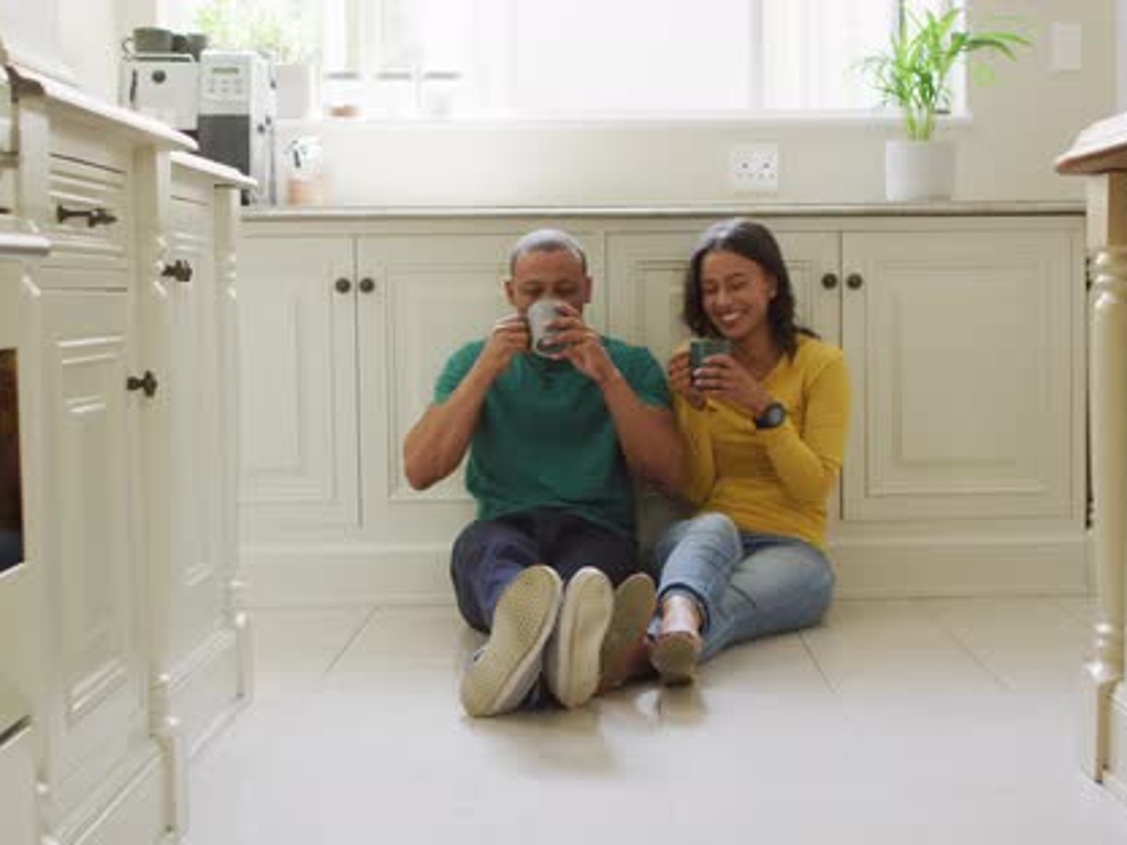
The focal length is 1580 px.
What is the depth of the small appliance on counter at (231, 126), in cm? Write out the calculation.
Edges: (250, 52), (250, 202)
True size ≈ 31.8 cm
Apparent size = 202 - 52 = 150 px
Distance = focal length * true size / apparent size = 1580 * 31.8 / 150 = 335.0 cm
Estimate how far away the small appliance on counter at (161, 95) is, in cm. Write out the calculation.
Edges: (179, 54), (179, 131)
True size ≈ 16.6 cm
Apparent size = 131 - 54 = 77 px
Distance = focal length * true size / apparent size = 1580 * 16.6 / 77 = 340.6 cm
